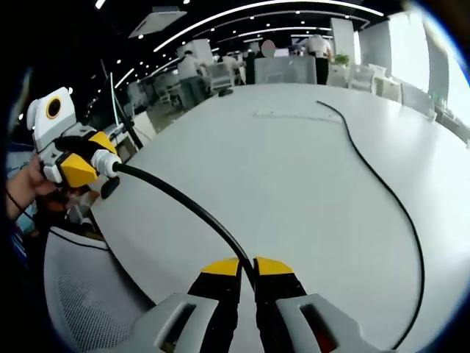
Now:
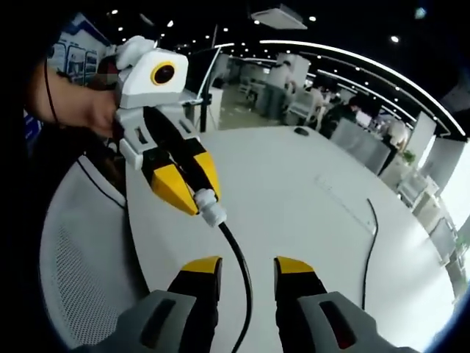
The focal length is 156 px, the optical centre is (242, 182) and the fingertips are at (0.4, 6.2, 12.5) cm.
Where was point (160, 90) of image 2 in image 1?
[58, 120]
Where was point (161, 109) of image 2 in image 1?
[66, 133]
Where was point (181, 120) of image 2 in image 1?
[81, 129]
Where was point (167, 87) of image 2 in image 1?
[62, 114]
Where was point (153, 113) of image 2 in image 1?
[61, 140]
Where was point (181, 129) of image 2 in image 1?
[80, 133]
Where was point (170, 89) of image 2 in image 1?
[64, 115]
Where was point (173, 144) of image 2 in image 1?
[75, 145]
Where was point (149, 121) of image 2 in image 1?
[58, 145]
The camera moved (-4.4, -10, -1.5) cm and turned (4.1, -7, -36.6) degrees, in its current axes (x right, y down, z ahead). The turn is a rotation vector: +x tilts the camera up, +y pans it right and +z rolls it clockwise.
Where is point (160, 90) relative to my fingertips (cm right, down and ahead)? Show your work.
Match in image 1: (58, 120)
Lens distortion: too large to triangulate
Depth by eye ≈ 13.2 cm
Right of the camera ≈ -9.0 cm
Down from the camera ≈ -10.1 cm
Offset = (right, down, depth) - fingertips = (-9.0, -10.1, 13.2) - (0.4, 6.2, 12.5) = (-9.4, -16.3, 0.7) cm
Between the fingers? no
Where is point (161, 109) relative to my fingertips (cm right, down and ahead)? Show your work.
Match in image 1: (66, 133)
Lens distortion: too large to triangulate
Depth by eye ≈ 15.1 cm
Right of the camera ≈ -9.5 cm
Down from the camera ≈ -8.7 cm
Offset = (right, down, depth) - fingertips = (-9.5, -8.7, 15.1) - (0.4, 6.2, 12.5) = (-9.9, -14.9, 2.6) cm
Between the fingers? no
